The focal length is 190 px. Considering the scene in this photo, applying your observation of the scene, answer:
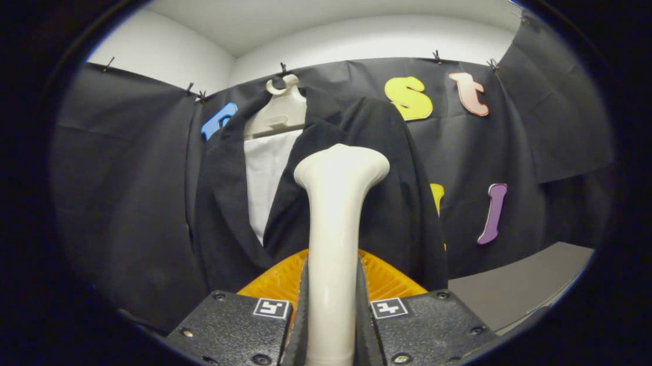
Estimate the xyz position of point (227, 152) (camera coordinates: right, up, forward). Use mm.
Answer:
(-163, 56, 279)

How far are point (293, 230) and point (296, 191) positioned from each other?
56 millimetres

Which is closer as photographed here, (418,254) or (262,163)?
(418,254)

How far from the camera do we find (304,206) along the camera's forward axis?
229mm

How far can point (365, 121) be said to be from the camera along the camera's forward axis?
25.2cm

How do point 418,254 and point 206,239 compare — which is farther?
point 206,239

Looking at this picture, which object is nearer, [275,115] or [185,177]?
[275,115]

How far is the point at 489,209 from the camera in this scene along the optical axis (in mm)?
564

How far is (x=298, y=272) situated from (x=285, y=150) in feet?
0.662

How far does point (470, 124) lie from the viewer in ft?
1.909

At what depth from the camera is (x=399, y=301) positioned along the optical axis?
0.064m

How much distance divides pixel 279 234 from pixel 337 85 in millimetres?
772

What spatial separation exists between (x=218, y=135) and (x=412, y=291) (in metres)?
0.370

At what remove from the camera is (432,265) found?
0.696 ft

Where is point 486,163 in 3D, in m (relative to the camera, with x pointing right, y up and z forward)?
(0.659, 0.085, 0.568)

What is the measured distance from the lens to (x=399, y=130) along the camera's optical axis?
25.4cm

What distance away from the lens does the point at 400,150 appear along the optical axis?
24.5cm
